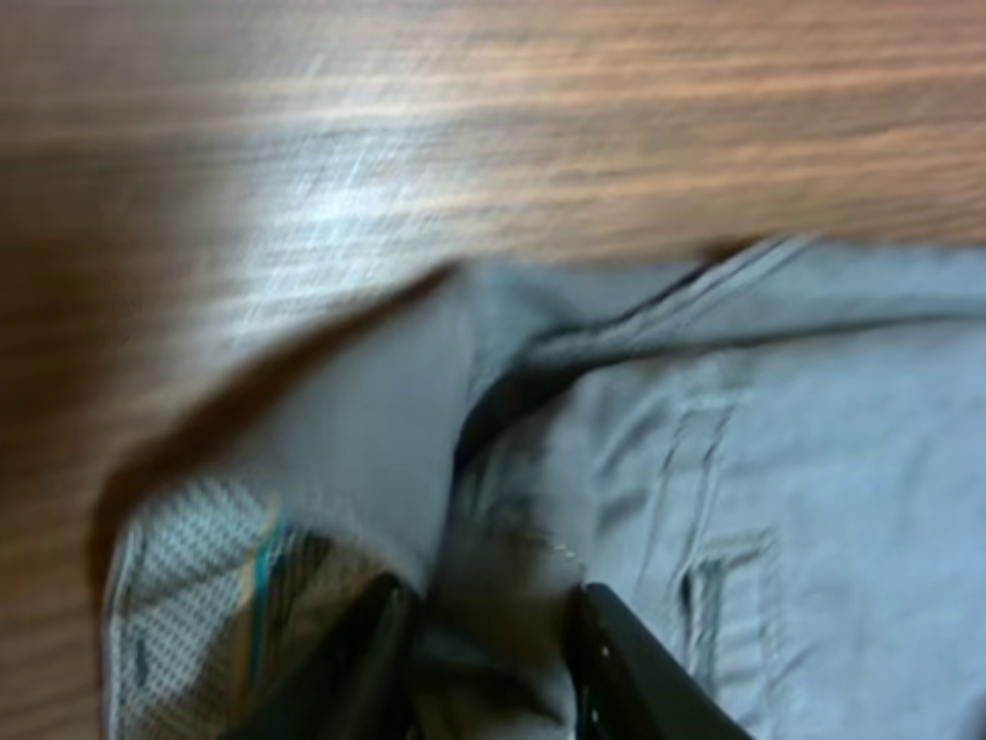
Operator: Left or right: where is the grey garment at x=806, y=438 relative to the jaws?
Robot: right
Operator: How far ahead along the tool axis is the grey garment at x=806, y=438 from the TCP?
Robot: 49 mm
